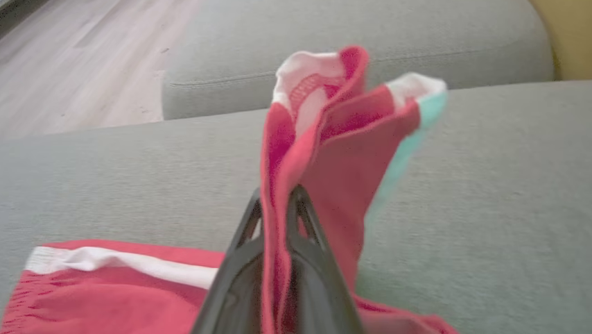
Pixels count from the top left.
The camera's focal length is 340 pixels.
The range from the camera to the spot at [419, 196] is 0.240m.
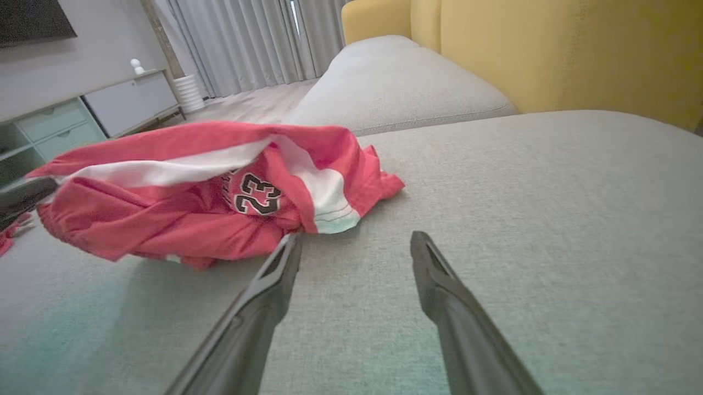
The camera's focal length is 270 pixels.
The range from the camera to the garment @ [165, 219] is 0.170m.
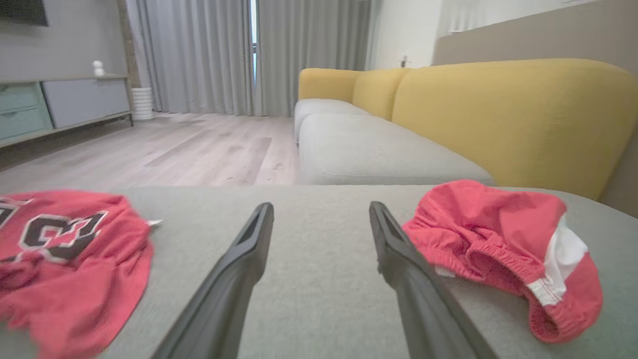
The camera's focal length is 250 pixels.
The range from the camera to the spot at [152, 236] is 0.296m.
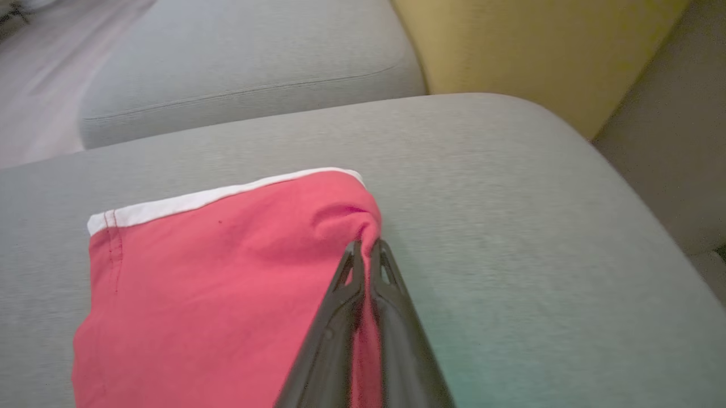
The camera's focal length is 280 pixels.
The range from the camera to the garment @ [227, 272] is 0.156m.
